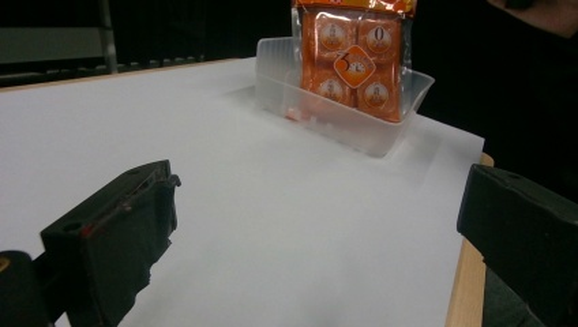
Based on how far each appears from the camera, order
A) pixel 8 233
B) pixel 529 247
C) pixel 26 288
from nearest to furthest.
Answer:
pixel 26 288, pixel 529 247, pixel 8 233

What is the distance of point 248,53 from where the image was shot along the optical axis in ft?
4.765

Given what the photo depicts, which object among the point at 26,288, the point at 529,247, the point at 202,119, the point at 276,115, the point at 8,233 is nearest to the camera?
the point at 26,288

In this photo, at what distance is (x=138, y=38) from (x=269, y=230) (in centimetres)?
244.2

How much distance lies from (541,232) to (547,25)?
40.4 centimetres

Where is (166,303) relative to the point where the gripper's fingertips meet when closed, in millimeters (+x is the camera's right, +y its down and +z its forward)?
(-83, 76, 63)

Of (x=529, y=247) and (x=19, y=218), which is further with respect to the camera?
(x=19, y=218)

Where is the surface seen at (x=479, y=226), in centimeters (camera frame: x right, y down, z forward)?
(5.4, 1.8, 8.4)

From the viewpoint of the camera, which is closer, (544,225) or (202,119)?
(544,225)

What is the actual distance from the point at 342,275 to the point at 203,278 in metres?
0.099

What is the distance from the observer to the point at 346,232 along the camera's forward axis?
257 mm

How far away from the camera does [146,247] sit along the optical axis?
0.248 feet

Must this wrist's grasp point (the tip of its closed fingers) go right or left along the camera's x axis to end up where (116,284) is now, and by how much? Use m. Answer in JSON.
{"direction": "left", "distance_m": 0.047}

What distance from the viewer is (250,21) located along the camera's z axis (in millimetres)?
1363

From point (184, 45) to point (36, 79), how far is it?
113.0 cm

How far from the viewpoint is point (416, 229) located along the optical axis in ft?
0.910

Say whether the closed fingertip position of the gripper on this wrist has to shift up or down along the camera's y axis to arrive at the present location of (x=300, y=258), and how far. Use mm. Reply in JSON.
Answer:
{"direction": "down", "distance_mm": 64}

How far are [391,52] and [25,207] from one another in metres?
0.399

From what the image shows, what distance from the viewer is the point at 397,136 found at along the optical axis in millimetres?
360

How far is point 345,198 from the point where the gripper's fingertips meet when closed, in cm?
19.2

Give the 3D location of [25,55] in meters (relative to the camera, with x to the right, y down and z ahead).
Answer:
(-1.223, -0.504, 1.362)

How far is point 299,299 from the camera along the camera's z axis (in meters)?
0.195

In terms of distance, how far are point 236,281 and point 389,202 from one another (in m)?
0.180

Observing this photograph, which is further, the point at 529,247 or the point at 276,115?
the point at 276,115

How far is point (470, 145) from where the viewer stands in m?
0.482

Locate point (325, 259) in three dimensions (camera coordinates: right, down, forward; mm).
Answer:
(28, 73, 227)

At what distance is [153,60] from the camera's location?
2364 millimetres
